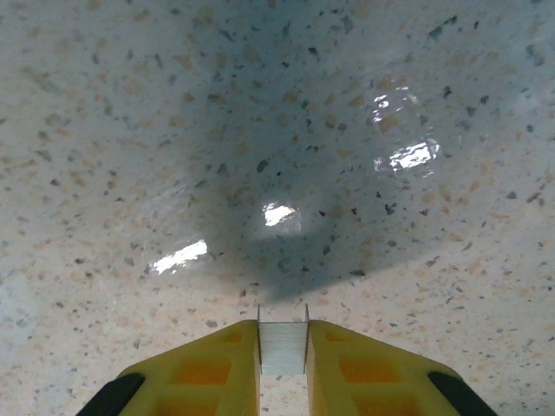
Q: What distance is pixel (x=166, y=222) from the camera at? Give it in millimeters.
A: 89 mm
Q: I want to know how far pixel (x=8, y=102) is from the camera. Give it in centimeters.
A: 7.1 cm
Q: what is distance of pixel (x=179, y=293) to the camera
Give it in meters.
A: 0.103 m
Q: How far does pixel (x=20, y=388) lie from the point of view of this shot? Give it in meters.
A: 0.130 m
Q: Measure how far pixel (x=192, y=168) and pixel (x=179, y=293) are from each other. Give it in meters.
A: 0.043 m
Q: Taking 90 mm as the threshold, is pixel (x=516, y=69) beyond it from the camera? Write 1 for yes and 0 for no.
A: 0
